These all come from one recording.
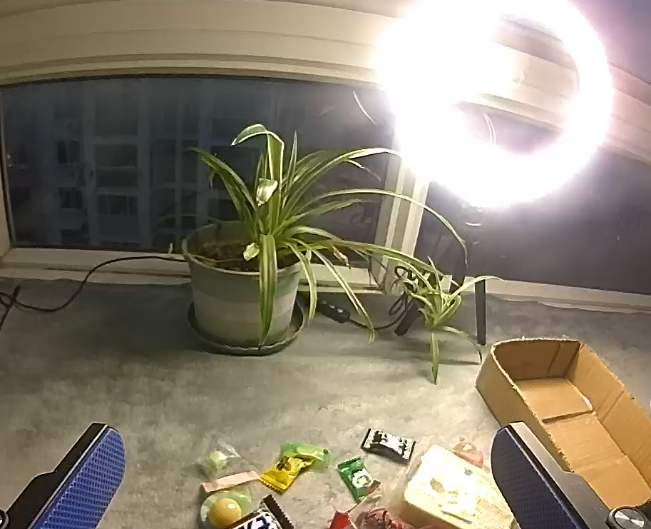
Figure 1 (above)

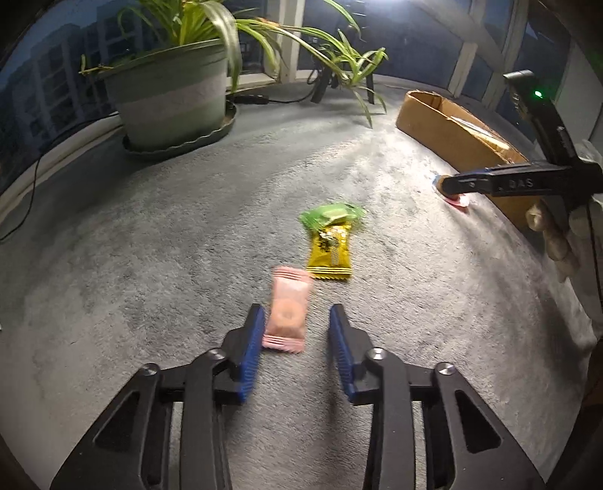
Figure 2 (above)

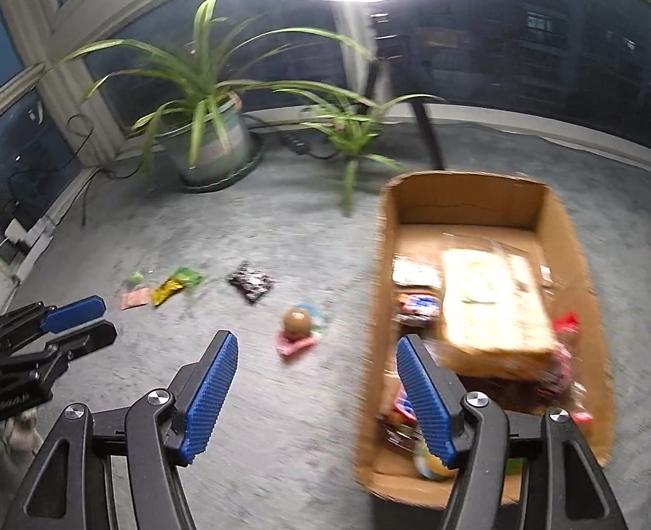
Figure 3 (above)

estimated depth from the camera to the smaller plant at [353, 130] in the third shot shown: 12.1 in.
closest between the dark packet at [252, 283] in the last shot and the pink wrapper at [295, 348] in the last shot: The pink wrapper.
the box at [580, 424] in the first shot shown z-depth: 17.9 in.
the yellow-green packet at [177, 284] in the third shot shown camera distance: 12.6 in.
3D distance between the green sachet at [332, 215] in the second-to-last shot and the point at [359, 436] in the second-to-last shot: 5.7 in.
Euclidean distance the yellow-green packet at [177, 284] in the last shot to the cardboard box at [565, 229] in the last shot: 15.7 in.
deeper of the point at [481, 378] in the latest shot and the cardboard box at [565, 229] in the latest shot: The cardboard box at [565, 229] in the latest shot.
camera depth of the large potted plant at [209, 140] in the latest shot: 14.4 in.
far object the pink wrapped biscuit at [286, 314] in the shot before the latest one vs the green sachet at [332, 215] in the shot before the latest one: The green sachet.
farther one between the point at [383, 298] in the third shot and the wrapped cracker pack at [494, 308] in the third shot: The point at [383, 298] in the third shot.
